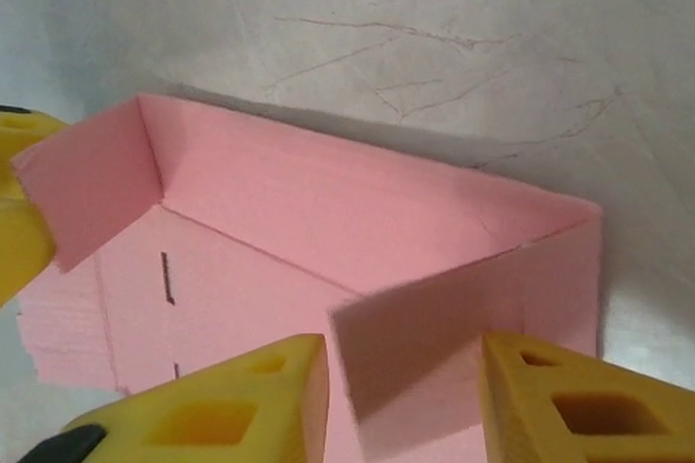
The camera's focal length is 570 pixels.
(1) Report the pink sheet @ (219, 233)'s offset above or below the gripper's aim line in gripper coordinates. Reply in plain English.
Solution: The up/down move of the end effector in its own frame that lines it up with the pink sheet @ (219, 233) is 2.5 cm down.
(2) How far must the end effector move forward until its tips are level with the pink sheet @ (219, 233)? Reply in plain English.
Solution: Along where the gripper points, the separation between its tips and the pink sheet @ (219, 233) is 7.3 cm.
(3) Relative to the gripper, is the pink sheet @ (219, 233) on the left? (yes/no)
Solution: yes
